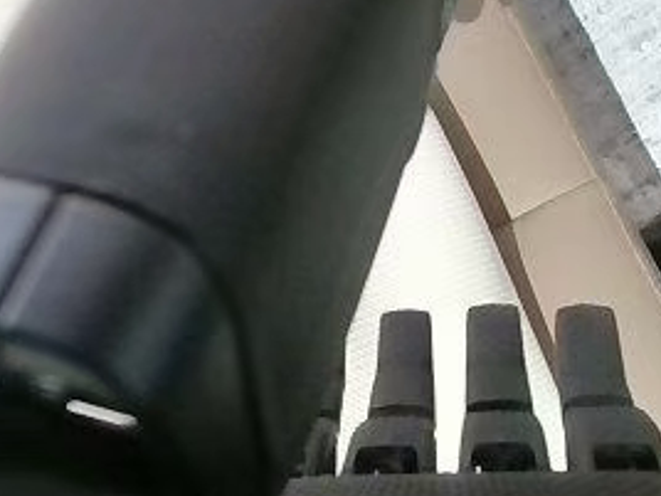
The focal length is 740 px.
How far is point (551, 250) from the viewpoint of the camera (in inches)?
17.18

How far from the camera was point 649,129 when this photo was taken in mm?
611

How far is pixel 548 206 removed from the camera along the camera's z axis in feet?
1.448

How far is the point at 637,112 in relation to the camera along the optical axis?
616 mm
